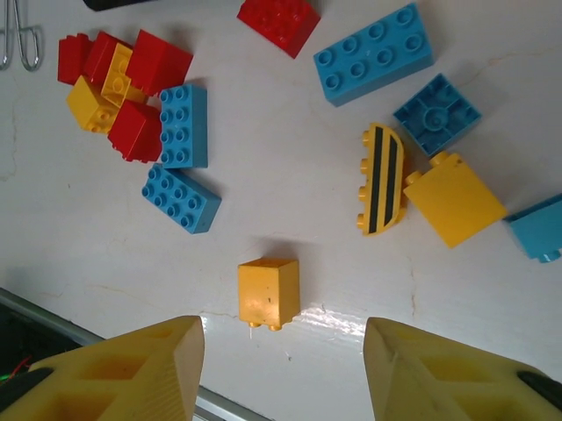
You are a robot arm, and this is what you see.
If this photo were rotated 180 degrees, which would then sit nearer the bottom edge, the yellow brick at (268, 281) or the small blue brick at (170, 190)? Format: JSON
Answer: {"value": "the small blue brick"}
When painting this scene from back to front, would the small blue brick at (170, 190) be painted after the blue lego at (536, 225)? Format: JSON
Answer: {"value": "no"}
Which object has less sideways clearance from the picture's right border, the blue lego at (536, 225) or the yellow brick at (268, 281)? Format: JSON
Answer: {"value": "the blue lego"}
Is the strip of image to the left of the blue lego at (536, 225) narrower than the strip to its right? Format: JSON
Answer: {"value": "no"}
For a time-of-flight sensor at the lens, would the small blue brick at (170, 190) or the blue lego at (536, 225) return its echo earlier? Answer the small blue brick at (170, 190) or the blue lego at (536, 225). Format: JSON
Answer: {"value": "the blue lego"}
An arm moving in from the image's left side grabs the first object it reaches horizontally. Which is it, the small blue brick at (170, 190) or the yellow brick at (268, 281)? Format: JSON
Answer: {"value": "the small blue brick"}
